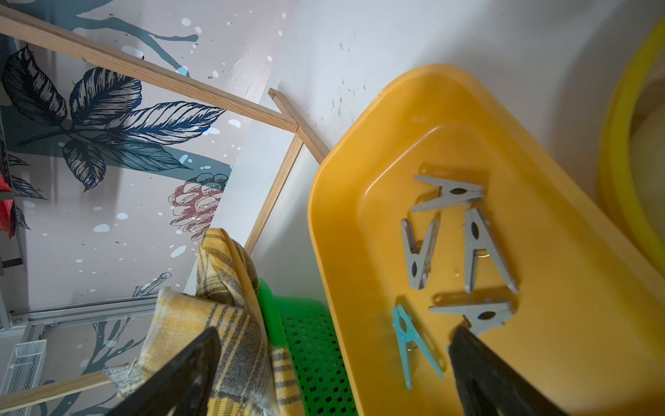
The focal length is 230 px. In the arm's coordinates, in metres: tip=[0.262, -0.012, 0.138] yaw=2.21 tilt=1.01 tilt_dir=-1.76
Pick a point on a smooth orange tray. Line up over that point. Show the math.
Smooth orange tray: pixel (359, 251)
Where the gripper would land: (451, 305)
Error right in the picture ≈ -0.082 m
Error up in the picture ≈ 0.037 m
Picture right, in the arm's axes = (cos(yaw), sin(yaw)) = (cos(2.21), sin(2.21)) = (-0.597, 0.803)
Picture up, in the arm's axes = (-sin(yaw), cos(yaw)) = (-0.803, -0.597)
Move = error right · picture right + error up · picture up = -0.082 · (-0.597, 0.803) + 0.037 · (-0.803, -0.597) = (0.019, -0.088) m
New position = tip + move = (0.262, -0.012) + (0.019, -0.088) = (0.281, -0.100) m
Length of the move = √(0.019² + (-0.088)²) = 0.090 m
Already lined up (within 0.02 m)? 0.090 ≥ 0.02, so no
